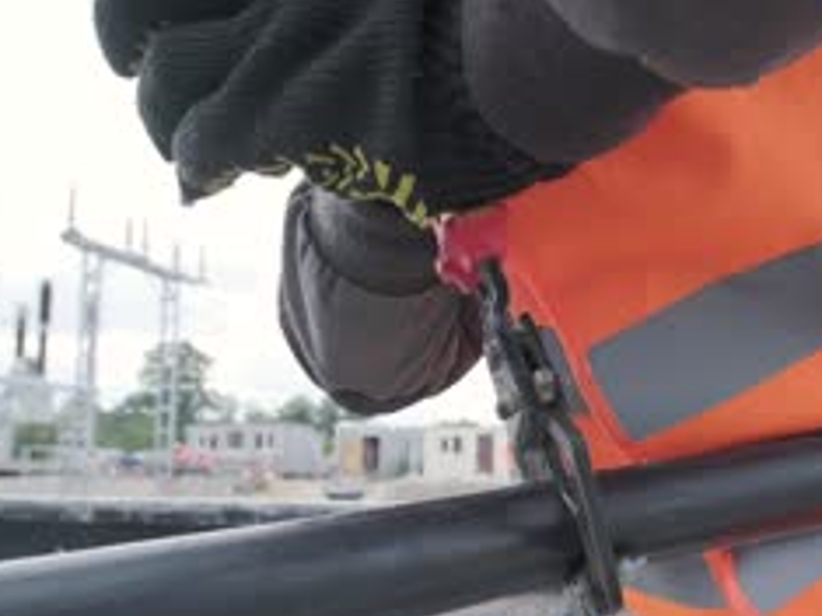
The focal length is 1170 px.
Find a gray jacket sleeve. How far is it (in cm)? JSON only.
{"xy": [369, 306], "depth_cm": 73.1}
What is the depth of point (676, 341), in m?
0.589
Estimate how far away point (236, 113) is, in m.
0.500
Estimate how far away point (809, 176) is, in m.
0.567
